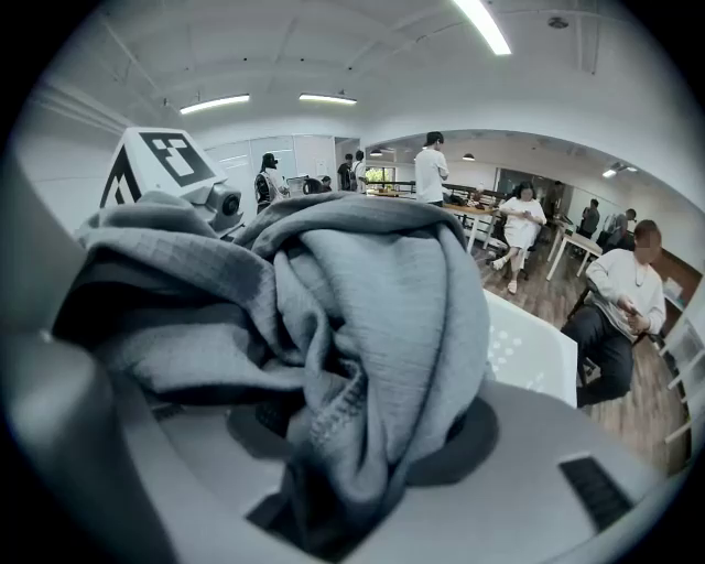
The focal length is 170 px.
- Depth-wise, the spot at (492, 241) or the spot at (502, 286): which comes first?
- Between the spot at (492, 241) and the spot at (502, 286), the lens is nearest to the spot at (502, 286).
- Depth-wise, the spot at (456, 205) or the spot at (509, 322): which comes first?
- Between the spot at (456, 205) and the spot at (509, 322), the lens is nearest to the spot at (509, 322).
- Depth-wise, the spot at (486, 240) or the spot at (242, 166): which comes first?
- Between the spot at (486, 240) and the spot at (242, 166), the lens is nearest to the spot at (486, 240).
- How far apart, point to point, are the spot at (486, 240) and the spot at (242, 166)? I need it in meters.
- Between the spot at (486, 240) and the spot at (242, 166), the distance is 5.4 m.
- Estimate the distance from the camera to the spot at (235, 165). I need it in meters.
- From the lens, the spot at (235, 165) is about 2.9 m away.
